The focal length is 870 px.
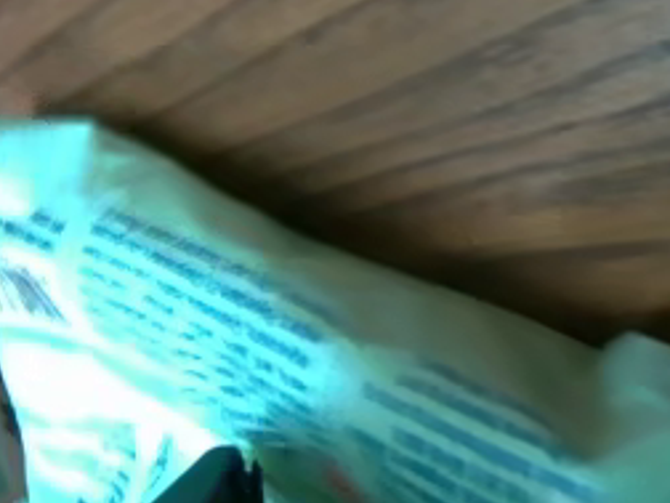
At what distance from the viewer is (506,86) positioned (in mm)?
89

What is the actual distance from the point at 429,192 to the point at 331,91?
0.017 m

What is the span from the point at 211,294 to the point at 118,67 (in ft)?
0.157

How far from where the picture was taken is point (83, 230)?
0.363ft

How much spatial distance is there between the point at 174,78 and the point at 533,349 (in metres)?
0.065

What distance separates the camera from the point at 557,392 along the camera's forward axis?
78 mm

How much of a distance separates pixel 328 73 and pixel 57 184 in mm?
39

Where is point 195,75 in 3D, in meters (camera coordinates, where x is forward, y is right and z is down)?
(0.119, -0.018, -0.024)

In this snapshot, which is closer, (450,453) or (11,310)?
(450,453)

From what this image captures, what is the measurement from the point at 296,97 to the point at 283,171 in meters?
0.011

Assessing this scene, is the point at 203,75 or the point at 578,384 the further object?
the point at 203,75

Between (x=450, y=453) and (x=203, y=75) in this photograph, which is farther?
(x=203, y=75)

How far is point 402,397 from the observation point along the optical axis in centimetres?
8.0

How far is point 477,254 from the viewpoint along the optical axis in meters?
0.100

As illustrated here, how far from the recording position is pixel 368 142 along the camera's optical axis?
104 millimetres

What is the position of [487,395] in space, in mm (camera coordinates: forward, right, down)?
(77, 14, 13)

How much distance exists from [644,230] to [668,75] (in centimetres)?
1.6

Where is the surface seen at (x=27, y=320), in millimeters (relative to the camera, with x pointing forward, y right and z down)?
(121, -39, 9)

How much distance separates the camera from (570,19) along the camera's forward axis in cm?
8.2

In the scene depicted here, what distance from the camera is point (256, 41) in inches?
4.33

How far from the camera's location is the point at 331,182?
110mm
